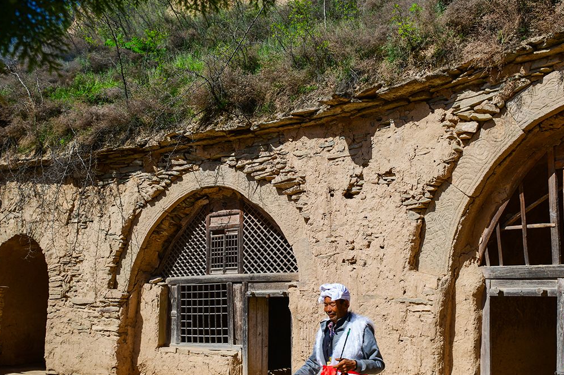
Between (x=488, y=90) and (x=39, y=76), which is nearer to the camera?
(x=488, y=90)

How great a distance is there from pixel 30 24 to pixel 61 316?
8.11m

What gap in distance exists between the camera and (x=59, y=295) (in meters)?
9.92

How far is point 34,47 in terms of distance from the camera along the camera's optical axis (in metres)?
2.84

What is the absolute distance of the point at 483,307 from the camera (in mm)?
6436

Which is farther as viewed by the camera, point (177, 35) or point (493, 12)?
point (177, 35)

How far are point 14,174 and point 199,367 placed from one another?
513cm

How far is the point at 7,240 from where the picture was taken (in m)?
10.7

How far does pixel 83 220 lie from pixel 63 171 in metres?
0.95

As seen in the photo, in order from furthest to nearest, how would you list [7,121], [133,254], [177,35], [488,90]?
[177,35], [7,121], [133,254], [488,90]

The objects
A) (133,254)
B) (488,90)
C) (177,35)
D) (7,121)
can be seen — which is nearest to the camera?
(488,90)

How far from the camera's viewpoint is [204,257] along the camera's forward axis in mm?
9275

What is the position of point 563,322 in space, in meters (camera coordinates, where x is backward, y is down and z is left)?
(-5.79, 1.35, -2.80)

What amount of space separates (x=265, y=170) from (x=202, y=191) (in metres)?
1.31

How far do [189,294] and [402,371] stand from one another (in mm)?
4076

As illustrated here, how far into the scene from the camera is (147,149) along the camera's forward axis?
9342 millimetres

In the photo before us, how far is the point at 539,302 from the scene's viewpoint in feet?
26.7

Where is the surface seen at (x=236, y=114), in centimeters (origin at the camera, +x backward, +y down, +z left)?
(-858, -106, 67)

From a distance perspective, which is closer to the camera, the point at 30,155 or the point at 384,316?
the point at 384,316

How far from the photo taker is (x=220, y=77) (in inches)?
351

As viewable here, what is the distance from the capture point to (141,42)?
43.7 ft

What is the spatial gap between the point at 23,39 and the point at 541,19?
519cm

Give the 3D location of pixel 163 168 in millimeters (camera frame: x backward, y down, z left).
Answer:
(-9333, -294, 1871)
